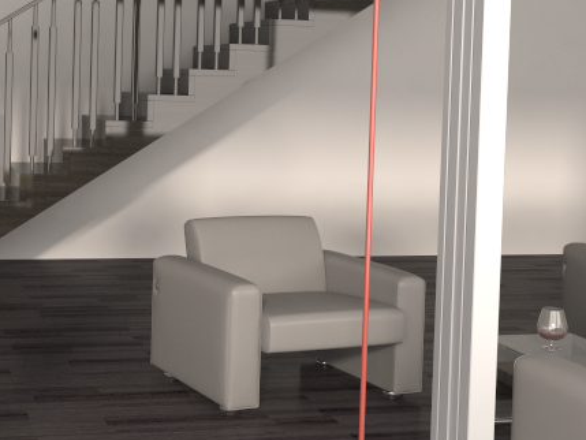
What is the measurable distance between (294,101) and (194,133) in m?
0.82

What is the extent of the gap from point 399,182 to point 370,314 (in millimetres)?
4585

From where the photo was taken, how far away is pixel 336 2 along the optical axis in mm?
8228

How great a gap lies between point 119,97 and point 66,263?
1.46m

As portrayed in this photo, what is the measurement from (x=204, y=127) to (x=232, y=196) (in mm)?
568

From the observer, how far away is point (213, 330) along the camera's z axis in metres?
4.98

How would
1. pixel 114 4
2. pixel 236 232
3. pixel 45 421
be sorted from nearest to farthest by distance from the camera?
pixel 45 421 → pixel 236 232 → pixel 114 4

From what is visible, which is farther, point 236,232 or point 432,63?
point 432,63

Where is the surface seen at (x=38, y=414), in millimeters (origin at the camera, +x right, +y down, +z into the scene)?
(-1014, 775, 4830)

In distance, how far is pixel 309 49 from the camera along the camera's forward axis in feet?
30.3

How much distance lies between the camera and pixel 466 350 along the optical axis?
7.73ft

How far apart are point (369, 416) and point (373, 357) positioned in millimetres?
419

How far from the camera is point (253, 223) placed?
223 inches

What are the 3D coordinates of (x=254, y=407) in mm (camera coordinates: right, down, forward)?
(-163, 775, 5091)

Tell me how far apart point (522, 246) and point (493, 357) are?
7.82 metres

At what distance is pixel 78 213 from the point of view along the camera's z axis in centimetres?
882

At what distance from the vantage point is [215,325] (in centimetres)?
497

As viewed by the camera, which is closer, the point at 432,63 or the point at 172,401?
the point at 172,401

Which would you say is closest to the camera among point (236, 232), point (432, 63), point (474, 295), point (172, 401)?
point (474, 295)

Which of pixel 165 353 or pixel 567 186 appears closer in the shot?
pixel 165 353

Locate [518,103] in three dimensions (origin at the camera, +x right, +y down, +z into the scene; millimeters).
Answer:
(1805, -946, 9870)

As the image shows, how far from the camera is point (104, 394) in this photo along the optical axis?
518 centimetres

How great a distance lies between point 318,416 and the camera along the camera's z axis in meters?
5.02
